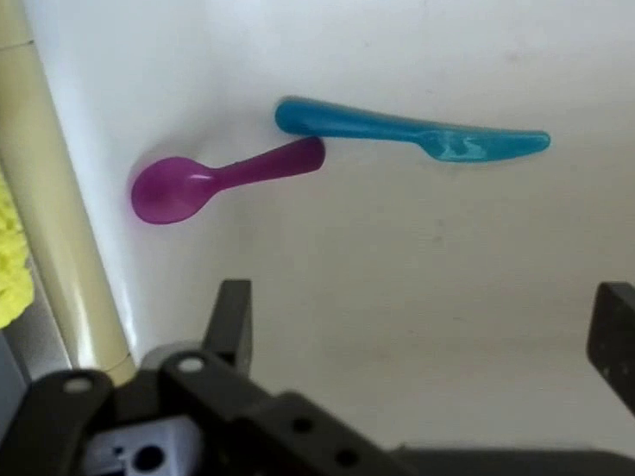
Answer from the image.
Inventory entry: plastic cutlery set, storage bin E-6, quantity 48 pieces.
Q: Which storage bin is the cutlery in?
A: Bin E-6
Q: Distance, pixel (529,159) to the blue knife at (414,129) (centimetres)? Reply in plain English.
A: That's roughly 7.5 cm.
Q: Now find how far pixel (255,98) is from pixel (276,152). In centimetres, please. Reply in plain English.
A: Somewhere around 3.8 cm.
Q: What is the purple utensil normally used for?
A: Scooping and eating food
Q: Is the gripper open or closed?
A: The gripper is open, with its fingers spread wide apart.
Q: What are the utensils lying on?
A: They are lying on a smooth white surface.
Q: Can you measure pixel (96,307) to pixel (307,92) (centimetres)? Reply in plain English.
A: approx 19.5 cm
